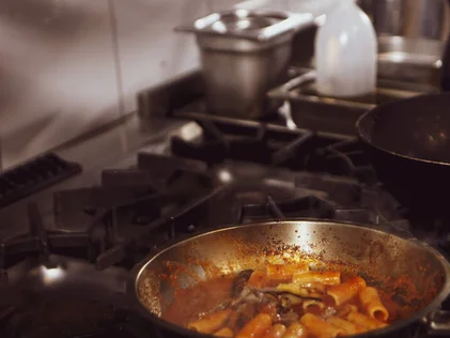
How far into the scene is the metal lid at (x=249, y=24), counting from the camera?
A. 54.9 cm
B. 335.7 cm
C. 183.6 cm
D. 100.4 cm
C
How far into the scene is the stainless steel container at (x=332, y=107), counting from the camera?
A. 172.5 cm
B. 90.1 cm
A
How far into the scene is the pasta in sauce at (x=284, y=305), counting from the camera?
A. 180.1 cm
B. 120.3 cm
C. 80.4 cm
B
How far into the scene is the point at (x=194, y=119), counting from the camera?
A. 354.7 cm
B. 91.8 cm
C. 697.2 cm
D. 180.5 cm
D
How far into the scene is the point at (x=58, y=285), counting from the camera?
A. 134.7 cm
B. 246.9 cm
A
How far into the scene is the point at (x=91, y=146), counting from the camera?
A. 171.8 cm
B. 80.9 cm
A
